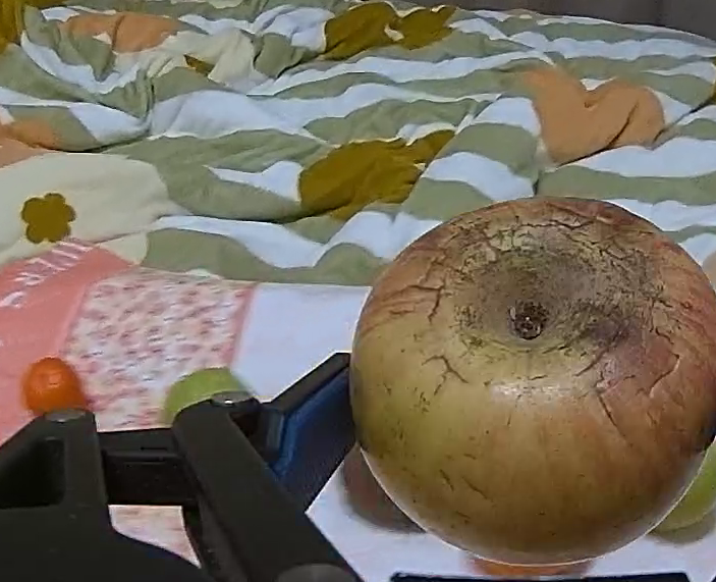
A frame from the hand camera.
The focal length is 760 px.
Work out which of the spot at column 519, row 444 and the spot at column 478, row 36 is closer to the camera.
Looks like the spot at column 519, row 444.

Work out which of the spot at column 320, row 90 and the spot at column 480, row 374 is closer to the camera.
Looks like the spot at column 480, row 374.

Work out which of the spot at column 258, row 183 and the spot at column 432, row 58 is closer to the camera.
Looks like the spot at column 258, row 183.

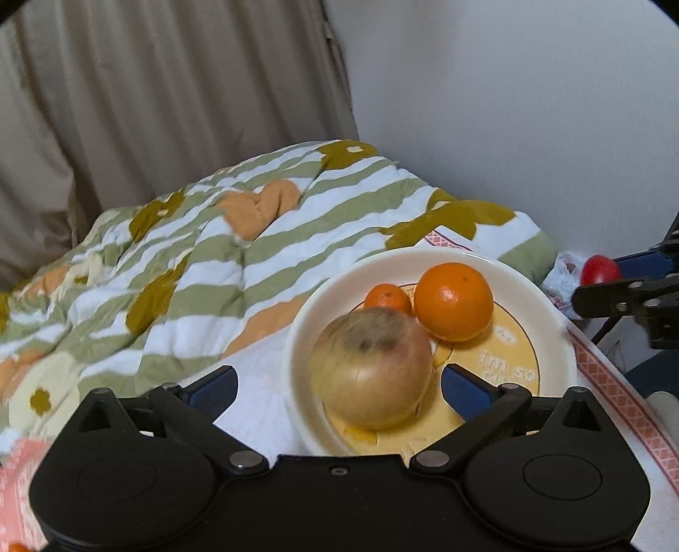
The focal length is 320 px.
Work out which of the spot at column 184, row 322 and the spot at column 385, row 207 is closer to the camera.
Looks like the spot at column 184, row 322.

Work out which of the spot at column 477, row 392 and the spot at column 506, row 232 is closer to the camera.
Looks like the spot at column 477, row 392.

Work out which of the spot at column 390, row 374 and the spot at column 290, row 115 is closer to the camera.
Looks like the spot at column 390, row 374.

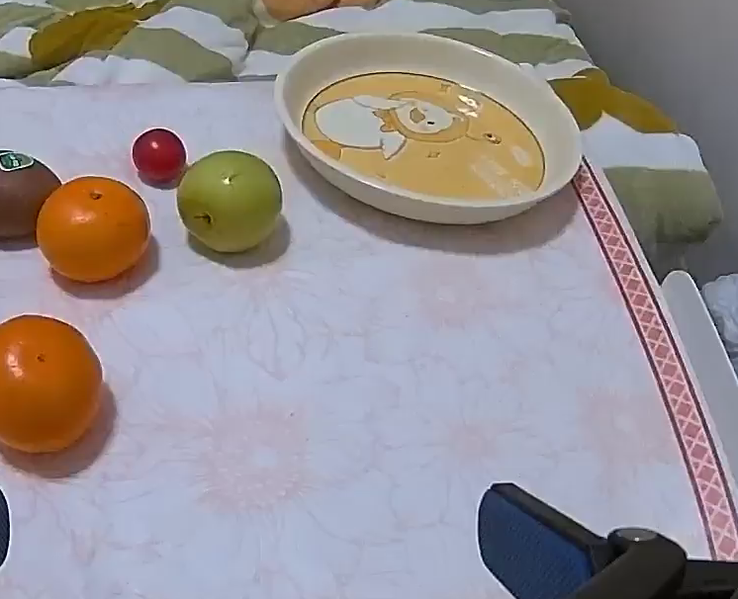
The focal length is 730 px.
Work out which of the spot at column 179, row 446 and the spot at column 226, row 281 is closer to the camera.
Looks like the spot at column 179, row 446.

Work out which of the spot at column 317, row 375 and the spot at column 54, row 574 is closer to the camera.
Looks like the spot at column 54, row 574.

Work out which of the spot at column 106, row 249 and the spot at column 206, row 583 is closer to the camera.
Looks like the spot at column 206, row 583.

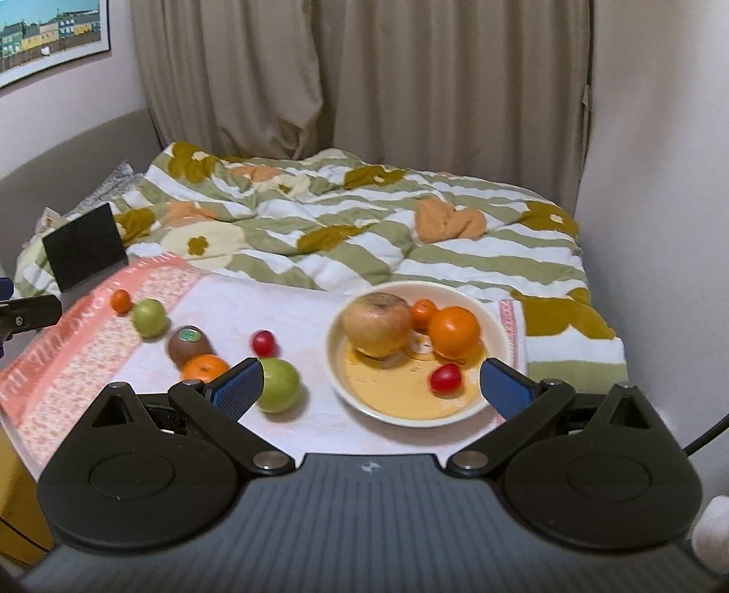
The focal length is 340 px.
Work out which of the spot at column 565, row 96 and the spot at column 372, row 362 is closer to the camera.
Looks like the spot at column 372, row 362.

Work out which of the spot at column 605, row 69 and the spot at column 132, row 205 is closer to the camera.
Looks like the spot at column 605, row 69.

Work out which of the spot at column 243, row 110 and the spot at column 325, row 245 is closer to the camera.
Looks like the spot at column 325, row 245.

